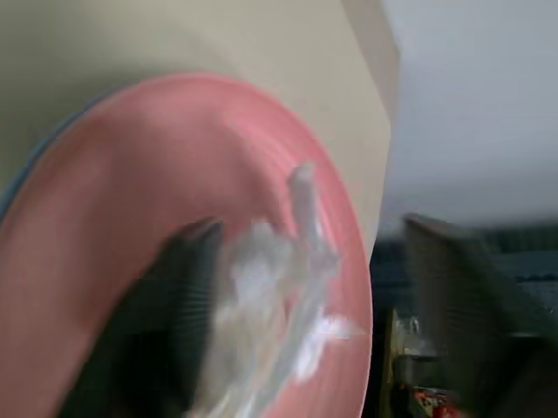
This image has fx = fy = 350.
the surface at (356, 234) distance from the surface at (174, 283): 7.6 inches
the surface at (160, 142) distance from the surface at (274, 202): 2.9 inches
the surface at (104, 159) distance from the surface at (113, 168): 0.2 inches
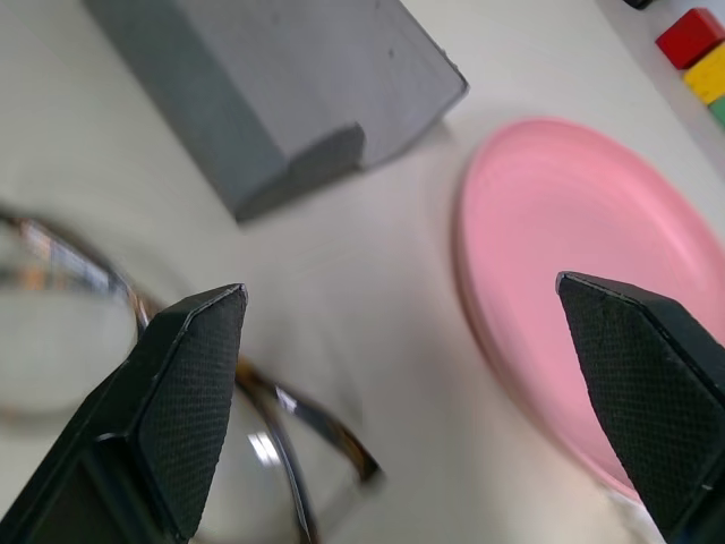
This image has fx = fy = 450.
the surface at (220, 424) distance from the surface at (117, 243): 3.2 inches
the surface at (184, 476) distance from the surface at (291, 417): 2.8 inches
the surface at (428, 60) distance from the surface at (410, 77): 0.5 inches
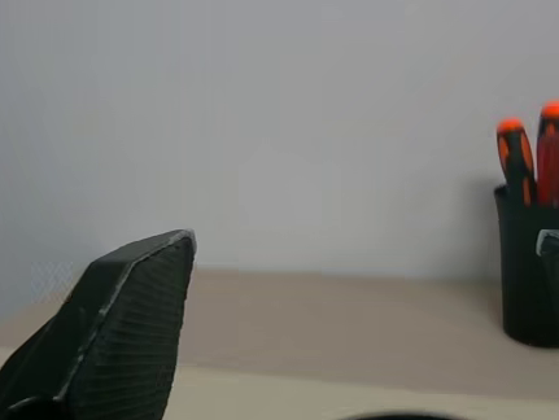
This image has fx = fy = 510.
the surface at (555, 163) distance from the surface at (178, 235): 13.8 inches
the surface at (92, 383) distance from the surface at (158, 319): 0.9 inches
the surface at (91, 280) distance from the surface at (167, 326): 0.8 inches
